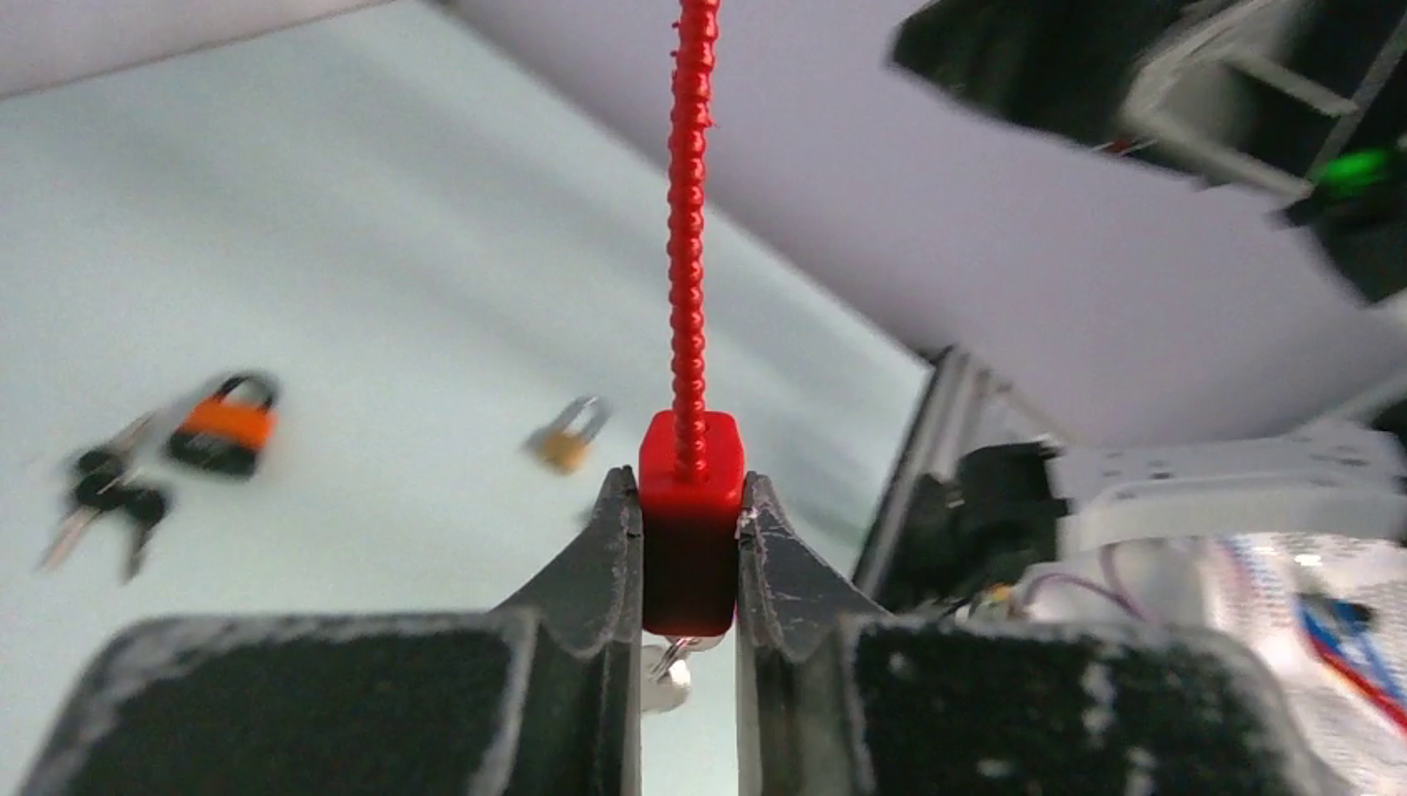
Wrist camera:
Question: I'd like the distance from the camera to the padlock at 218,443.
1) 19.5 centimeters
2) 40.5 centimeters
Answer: 2) 40.5 centimeters

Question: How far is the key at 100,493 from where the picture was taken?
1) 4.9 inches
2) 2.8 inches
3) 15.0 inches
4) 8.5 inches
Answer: 3) 15.0 inches

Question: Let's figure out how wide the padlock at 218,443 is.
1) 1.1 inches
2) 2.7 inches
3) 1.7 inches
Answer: 3) 1.7 inches

